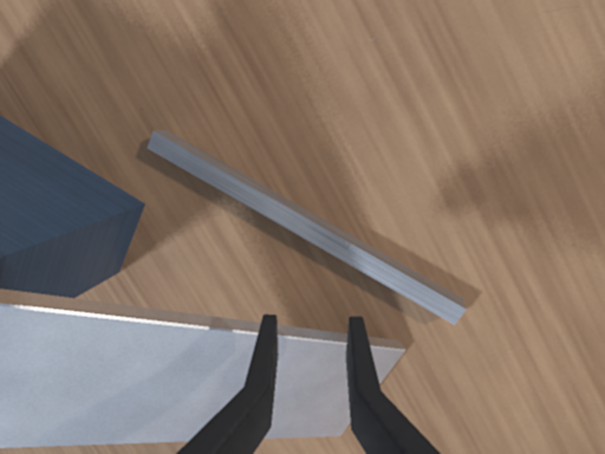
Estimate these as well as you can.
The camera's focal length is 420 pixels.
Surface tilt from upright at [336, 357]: 52 degrees
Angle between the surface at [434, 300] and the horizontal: 1 degree
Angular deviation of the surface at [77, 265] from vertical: 0 degrees
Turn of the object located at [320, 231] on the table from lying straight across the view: 27 degrees
